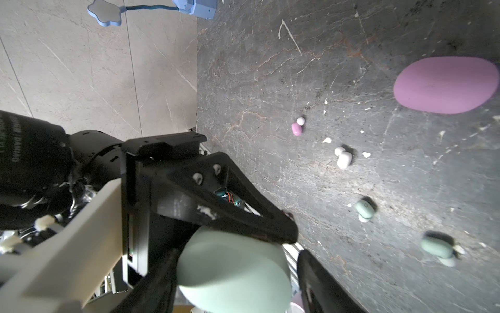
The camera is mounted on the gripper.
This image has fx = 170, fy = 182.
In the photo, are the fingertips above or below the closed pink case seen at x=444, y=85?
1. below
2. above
1.
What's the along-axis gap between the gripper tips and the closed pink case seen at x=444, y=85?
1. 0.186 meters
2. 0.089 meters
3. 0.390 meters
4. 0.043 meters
2.
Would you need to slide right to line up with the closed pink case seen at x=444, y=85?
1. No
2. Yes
2.
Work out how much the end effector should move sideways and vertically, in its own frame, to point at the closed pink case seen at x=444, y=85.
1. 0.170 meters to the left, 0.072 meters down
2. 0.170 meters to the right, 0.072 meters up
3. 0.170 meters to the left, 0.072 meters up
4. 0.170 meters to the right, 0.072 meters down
2.
